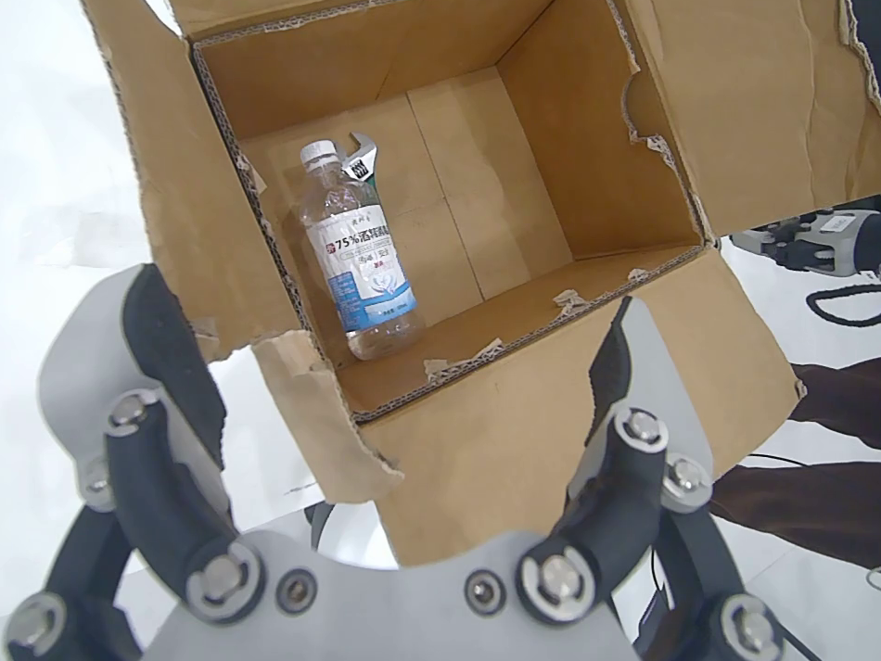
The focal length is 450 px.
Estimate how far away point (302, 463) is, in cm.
39.2
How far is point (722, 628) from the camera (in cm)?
6.0
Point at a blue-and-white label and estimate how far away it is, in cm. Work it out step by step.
Pixel: (356, 249)
Endpoints: (342, 213), (382, 321)
Size in pixels = √((382 - 342)² + (321 - 213)²) = 115 px
Real size ≈ 9.0 cm
Distance = focal length × real size / size in pixels = 450 × 9.0 / 115 = 35.2 cm
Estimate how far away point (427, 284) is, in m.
0.43
